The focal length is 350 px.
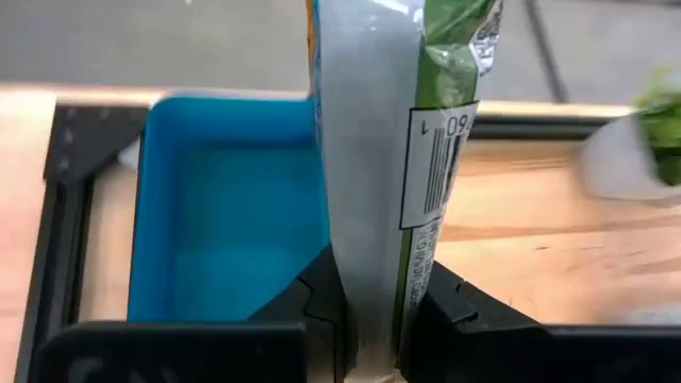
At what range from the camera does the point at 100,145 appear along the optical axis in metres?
0.248

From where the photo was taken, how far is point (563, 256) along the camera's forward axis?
320 mm

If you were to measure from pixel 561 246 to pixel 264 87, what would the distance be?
1168 millimetres

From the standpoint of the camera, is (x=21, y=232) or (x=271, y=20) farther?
(x=271, y=20)

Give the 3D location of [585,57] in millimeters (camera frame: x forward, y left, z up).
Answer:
(1511, -1075, 605)

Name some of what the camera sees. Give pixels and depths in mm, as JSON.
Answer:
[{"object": "green-and-silver granola bar", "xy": [399, 149], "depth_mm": 54}, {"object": "blue bin", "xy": [230, 230], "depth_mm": 263}]

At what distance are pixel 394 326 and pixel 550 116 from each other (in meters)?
0.365

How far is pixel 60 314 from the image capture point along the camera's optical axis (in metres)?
0.215

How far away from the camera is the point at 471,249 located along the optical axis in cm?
30.3

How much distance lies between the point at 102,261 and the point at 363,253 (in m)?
0.249

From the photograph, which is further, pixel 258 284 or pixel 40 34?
pixel 40 34

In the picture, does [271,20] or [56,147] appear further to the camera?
[271,20]

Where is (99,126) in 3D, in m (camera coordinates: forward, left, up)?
(0.254, 0.181, 0.051)

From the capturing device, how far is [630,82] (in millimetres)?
1518

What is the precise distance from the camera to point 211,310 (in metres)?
0.243

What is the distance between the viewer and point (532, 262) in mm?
311

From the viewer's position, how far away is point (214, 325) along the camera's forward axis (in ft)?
0.115

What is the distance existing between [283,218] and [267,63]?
118.9cm
